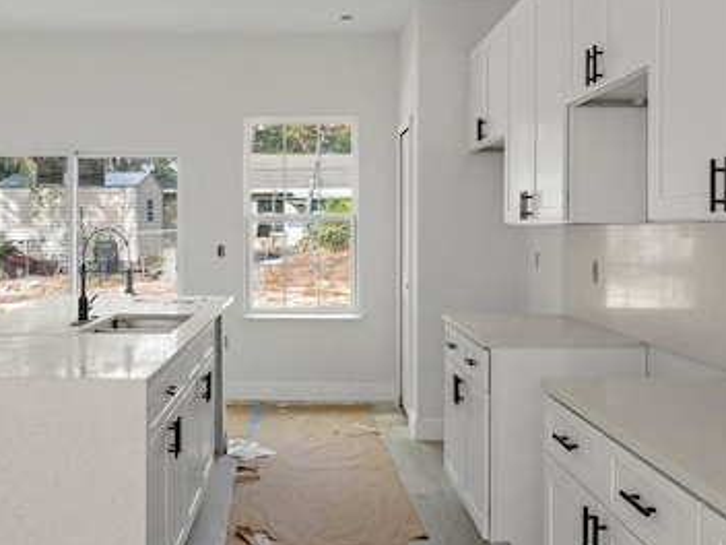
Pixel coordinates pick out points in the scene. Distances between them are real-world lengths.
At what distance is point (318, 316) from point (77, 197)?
84.0 inches

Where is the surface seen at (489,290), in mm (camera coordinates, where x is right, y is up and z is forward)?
(794, -104, 4649)

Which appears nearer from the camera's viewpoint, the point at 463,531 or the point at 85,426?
the point at 85,426

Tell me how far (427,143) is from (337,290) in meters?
1.63

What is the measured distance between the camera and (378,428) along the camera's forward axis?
4914 mm

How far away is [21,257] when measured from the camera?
18.3 feet

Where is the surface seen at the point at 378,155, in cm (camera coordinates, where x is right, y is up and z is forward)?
(11, 90, 551)

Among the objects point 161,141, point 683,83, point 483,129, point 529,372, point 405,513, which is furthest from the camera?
point 161,141

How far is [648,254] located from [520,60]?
44.1 inches

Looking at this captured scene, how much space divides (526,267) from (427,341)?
77cm

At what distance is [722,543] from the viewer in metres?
1.33

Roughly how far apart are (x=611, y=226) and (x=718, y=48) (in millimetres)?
1552

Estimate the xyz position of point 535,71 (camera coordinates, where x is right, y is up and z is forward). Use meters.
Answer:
(0.75, 0.89, 3.20)

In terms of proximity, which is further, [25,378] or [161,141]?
[161,141]

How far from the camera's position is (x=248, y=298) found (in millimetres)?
5612

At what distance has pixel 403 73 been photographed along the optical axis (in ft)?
17.2

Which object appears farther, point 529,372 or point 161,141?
point 161,141

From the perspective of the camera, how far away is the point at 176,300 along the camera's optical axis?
163 inches

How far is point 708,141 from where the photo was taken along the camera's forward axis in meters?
1.81

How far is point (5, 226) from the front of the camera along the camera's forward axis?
18.2 feet

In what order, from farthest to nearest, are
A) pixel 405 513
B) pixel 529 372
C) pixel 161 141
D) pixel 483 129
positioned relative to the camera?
pixel 161 141
pixel 483 129
pixel 405 513
pixel 529 372

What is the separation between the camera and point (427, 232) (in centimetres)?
456

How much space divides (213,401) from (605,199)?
237cm
